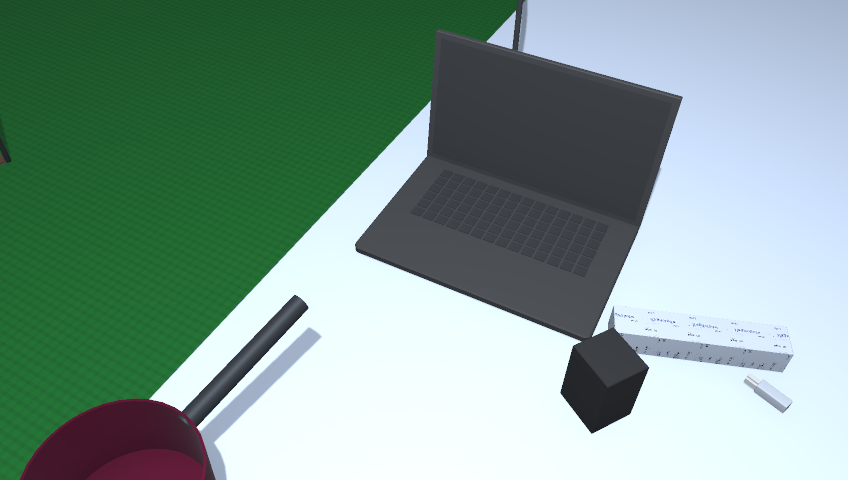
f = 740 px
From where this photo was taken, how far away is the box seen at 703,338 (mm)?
About 883 mm

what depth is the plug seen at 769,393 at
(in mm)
About 858 mm

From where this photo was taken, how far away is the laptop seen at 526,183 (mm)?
About 1101 mm

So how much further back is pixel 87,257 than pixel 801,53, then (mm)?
About 685 mm

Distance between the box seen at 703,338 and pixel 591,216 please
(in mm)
About 256 mm

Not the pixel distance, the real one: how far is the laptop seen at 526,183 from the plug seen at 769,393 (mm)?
About 437 mm

